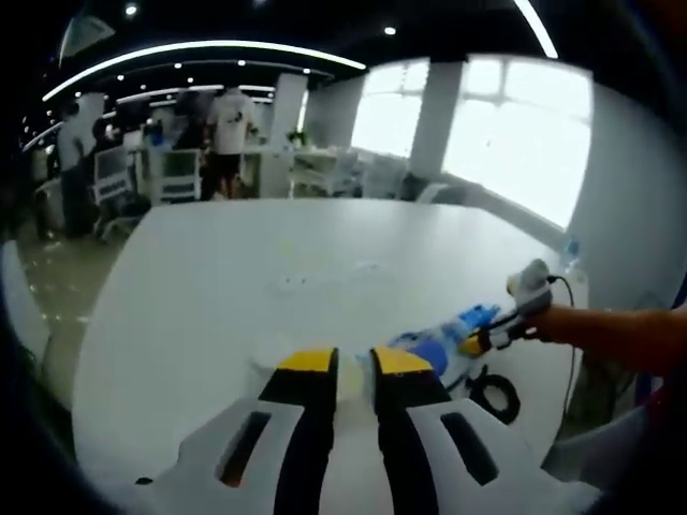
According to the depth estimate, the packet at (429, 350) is 352 millimeters from the camera.
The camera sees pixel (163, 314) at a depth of 296 millimeters.
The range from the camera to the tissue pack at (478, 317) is 427 millimeters.
